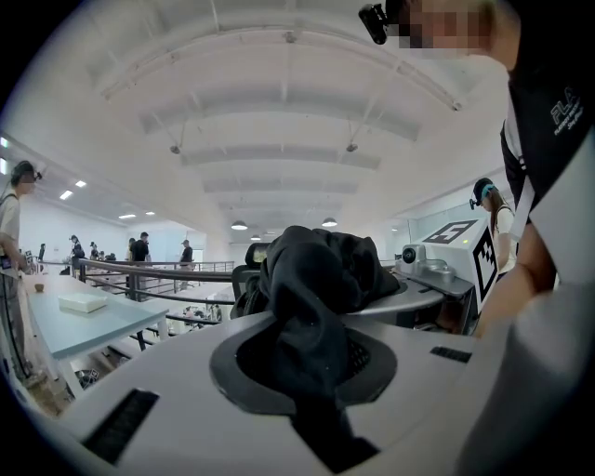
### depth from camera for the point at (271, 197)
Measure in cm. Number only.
470.2

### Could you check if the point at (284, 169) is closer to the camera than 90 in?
no

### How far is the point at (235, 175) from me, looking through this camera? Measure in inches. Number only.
144.6

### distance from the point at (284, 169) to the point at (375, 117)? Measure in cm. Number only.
253.2

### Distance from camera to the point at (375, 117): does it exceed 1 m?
yes

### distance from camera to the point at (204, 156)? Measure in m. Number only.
2.861

